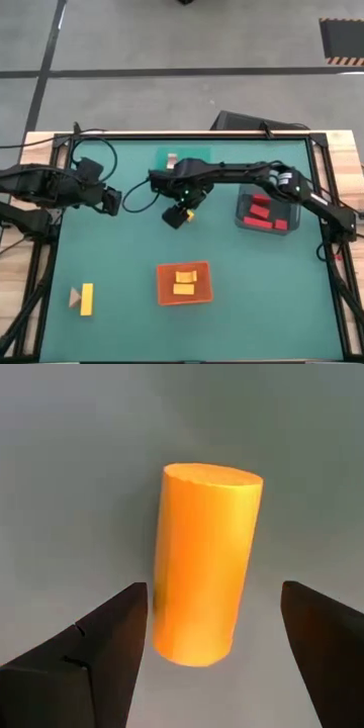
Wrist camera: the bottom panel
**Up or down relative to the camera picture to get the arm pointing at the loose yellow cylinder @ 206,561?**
up

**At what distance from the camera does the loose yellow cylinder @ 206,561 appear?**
4 inches

